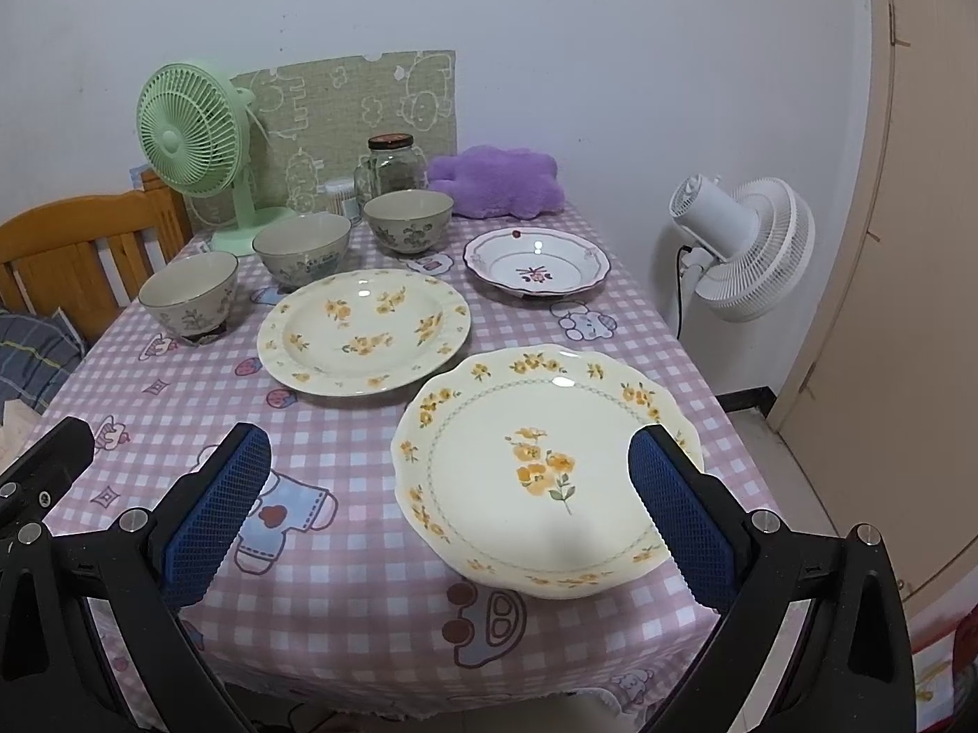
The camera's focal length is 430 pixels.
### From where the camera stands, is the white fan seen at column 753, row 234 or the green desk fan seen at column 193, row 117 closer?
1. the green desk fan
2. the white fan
1. the green desk fan

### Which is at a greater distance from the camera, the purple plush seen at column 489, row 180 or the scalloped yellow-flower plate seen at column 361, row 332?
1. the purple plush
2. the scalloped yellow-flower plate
1. the purple plush

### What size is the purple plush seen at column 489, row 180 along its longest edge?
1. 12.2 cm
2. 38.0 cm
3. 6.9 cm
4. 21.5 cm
4. 21.5 cm

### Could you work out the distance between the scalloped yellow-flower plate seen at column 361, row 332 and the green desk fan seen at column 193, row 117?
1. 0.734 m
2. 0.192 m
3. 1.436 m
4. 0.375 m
4. 0.375 m

